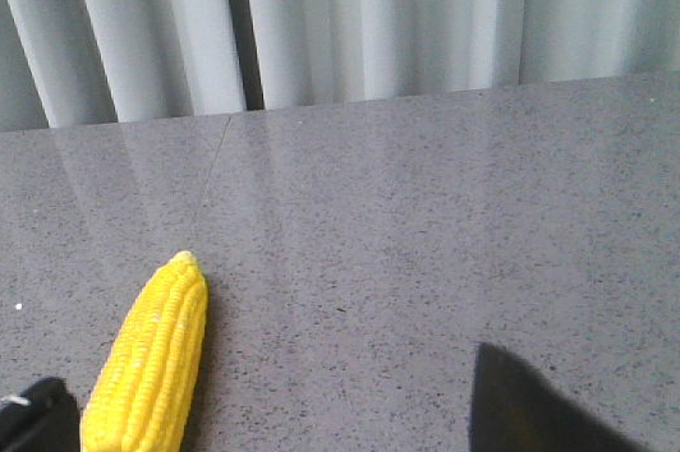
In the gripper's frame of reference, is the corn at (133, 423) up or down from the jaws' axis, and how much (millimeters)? Down by 105 millimeters.
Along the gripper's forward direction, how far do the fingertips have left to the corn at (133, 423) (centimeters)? Approximately 14.2 centimeters.
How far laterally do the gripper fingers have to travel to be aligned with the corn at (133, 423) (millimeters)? Left by 65 millimeters.
